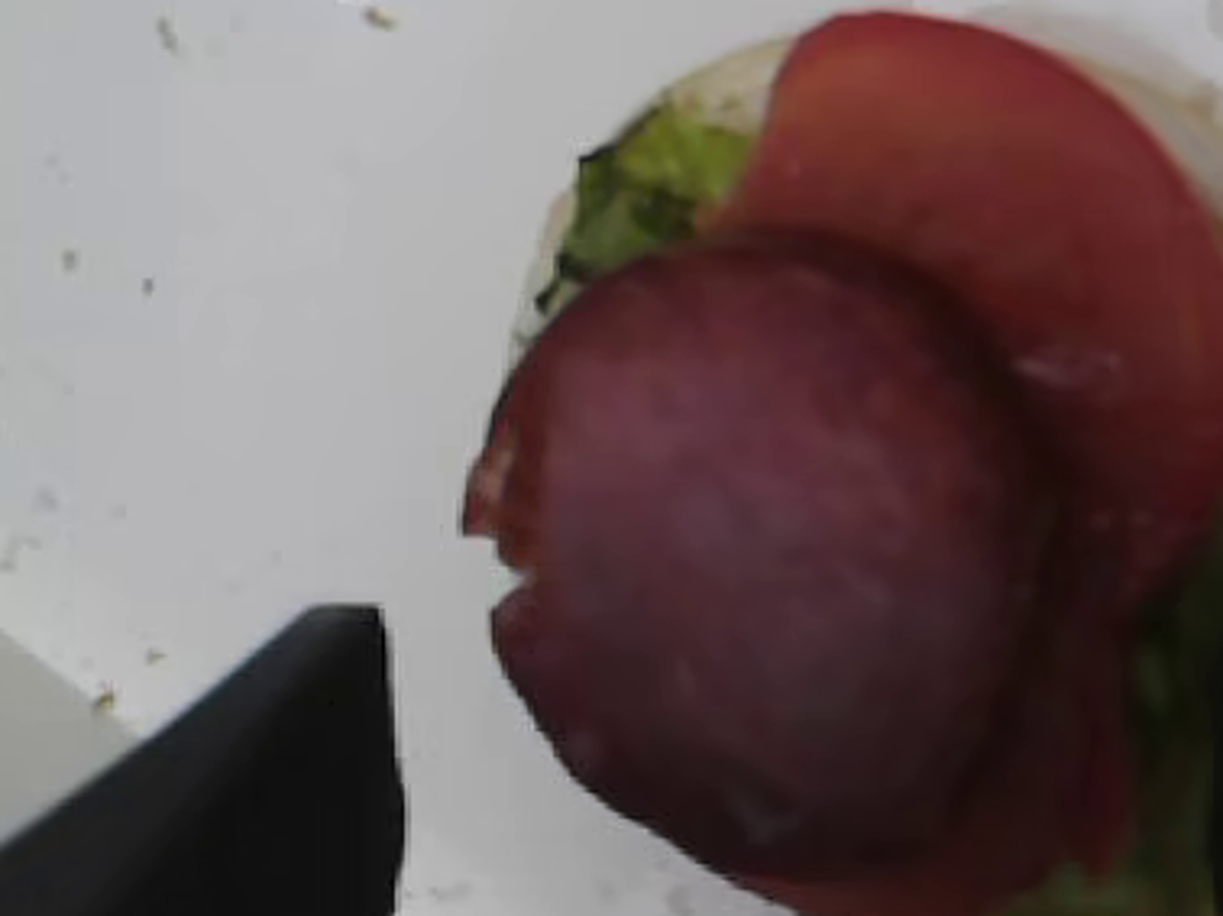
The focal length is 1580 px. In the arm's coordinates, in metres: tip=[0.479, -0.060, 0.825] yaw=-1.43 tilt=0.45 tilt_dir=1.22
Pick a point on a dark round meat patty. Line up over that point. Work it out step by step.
Dark round meat patty: at (771, 555)
Going straight down, the gripper lands at: (857, 676)
Error right in the image: about -0.008 m
Error up in the image: about 0.010 m
Image right, in the arm's axes = (cos(yaw), sin(yaw)) = (cos(-1.43), sin(-1.43)) = (0.140, -0.990)
Image up, in the arm's axes = (-sin(yaw), cos(yaw)) = (0.990, 0.140)
Move = error right * image right + error up * image up = -0.008 * (0.140, -0.990) + 0.010 * (0.990, 0.140) = (0.009, 0.009) m
Goal = tip + move = (0.479, -0.060) + (0.009, 0.009) = (0.488, -0.051) m
Distance to move = sqrt(0.009^2 + 0.009^2) = 0.013 m
Lined up before moving (within 0.02 m)? 0.013 < 0.02, so yes
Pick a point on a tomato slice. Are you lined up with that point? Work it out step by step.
Tomato slice: at (1059, 215)
Going straight down, the gripper lands at: (857, 676)
Error right in the image: about 0.012 m
Error up in the image: about 0.038 m
Image right, in the arm's axes = (cos(yaw), sin(yaw)) = (cos(-1.43), sin(-1.43)) = (0.140, -0.990)
Image up, in the arm's axes = (-sin(yaw), cos(yaw)) = (0.990, 0.140)
Move = error right * image right + error up * image up = 0.012 * (0.140, -0.990) + 0.038 * (0.990, 0.140) = (0.039, -0.007) m
Goal = tip + move = (0.479, -0.060) + (0.039, -0.007) = (0.518, -0.067) m
Distance to move = sqrt(0.039^2 + (-0.007)^2) = 0.040 m
Lined up (within 0.02 m)? 0.040 >= 0.02, so no
